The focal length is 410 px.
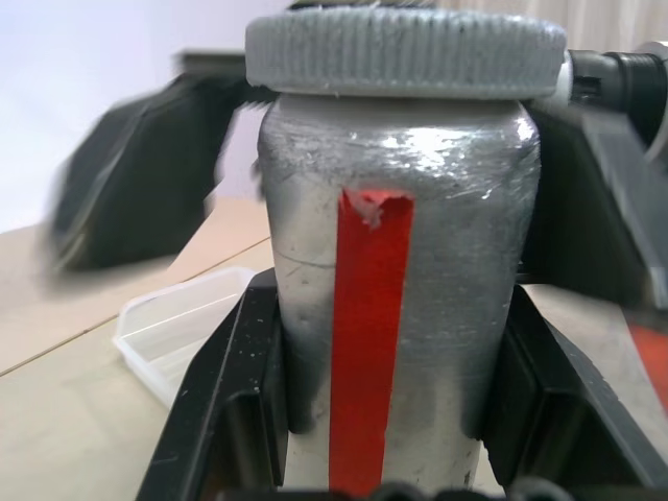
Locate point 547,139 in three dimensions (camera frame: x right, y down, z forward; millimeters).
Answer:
(34, -18, 65)

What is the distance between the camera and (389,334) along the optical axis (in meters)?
0.059

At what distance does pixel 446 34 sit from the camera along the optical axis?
5.1cm

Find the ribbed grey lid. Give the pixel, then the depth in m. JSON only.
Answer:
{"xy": [406, 53], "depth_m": 0.052}

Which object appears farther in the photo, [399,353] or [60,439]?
[60,439]

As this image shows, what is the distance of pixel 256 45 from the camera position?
60 millimetres

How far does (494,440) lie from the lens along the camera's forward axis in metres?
0.072

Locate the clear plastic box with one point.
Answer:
[179, 329]

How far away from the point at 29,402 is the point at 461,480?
272 millimetres

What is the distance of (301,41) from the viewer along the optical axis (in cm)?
5.5

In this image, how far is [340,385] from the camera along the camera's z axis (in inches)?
2.50

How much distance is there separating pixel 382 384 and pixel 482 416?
24 mm

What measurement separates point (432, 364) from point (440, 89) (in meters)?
0.039

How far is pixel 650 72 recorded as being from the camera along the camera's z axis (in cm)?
18.4

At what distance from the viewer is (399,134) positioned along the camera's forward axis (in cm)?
5.5

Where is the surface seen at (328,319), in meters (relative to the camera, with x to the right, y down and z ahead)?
(-0.001, 0.011, 0.062)

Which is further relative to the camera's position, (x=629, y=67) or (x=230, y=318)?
(x=629, y=67)

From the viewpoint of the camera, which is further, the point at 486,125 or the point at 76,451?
the point at 76,451
